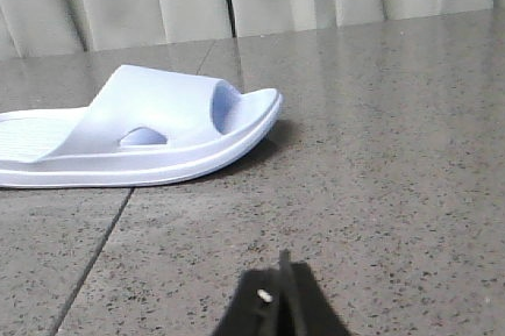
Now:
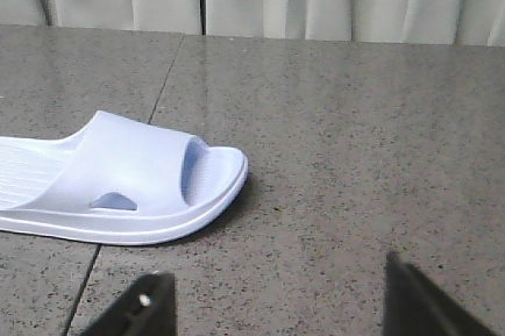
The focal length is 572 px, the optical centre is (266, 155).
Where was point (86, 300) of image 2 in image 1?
[119, 229]
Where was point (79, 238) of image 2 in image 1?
[111, 183]
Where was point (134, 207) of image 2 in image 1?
[164, 141]
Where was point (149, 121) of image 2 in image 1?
hidden
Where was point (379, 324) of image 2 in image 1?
[449, 214]
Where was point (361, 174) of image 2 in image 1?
[409, 107]
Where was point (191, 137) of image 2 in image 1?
[219, 81]
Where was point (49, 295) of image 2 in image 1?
[80, 230]
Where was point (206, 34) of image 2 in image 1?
[237, 36]
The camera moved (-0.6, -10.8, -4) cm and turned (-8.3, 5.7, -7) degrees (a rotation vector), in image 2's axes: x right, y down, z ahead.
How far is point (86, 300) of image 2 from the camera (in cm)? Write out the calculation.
Same point in image 1: (119, 229)
Lens distortion: small
Corrected for the turn = (119, 229) rotated by (8.3, -5.7, 7) degrees = (55, 124)
Parallax in y = 124 - 300 = -176 px
Pixels from centre = 124 - 155 = -31 px
Depth = (focal length × move down - pixels from centre × move ahead) / parallax = (572 × (-10.8) - (-31) × (-4)) / (-176) = (-6177.6 - 124) / (-176) = -6301.6 / (-176) = 35.8 cm
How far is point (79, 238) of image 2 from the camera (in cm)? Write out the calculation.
Same point in image 1: (111, 183)
Lens distortion: small
Corrected for the turn = (111, 183) rotated by (8.3, -5.7, 7) degrees = (50, 76)
Parallax in y = 76 - 238 = -162 px
Pixels from centre = 76 - 155 = -79 px
Depth = (focal length × move down - pixels from centre × move ahead) / parallax = (572 × (-10.8) - (-79) × (-4)) / (-162) = (-6177.6 - 316) / (-162) = -6493.6 / (-162) = 40.1 cm
